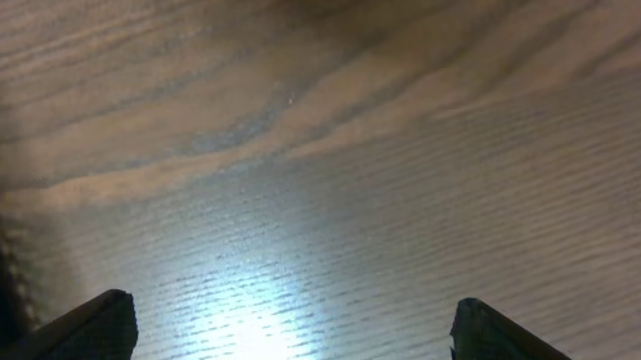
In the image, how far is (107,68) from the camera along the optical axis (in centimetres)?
19.6

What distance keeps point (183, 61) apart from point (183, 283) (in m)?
0.113

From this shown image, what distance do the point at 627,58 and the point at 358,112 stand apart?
12.6cm

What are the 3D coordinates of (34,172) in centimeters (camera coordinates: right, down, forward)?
(-14.7, -0.4, 20.4)

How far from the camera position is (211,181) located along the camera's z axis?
0.677ft

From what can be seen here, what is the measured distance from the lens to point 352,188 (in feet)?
0.683

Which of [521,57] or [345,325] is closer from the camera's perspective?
[521,57]

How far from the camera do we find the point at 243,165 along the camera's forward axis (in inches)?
8.08

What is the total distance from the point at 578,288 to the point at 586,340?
2.8cm

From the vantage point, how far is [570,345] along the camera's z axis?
22.3 cm

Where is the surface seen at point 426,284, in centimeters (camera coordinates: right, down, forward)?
(5.3, 5.3, 21.7)

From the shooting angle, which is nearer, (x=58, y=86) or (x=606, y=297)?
(x=58, y=86)

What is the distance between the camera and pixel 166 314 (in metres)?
0.217

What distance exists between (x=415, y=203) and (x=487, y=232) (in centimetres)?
3.9

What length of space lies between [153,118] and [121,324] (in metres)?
0.135

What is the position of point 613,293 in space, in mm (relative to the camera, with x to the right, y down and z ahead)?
(146, 57, 219)

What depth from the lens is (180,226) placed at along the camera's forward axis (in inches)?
8.25

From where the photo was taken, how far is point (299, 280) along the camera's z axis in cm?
21.5

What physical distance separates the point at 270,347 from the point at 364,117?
13.0 centimetres

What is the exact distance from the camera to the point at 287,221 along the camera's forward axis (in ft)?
0.690
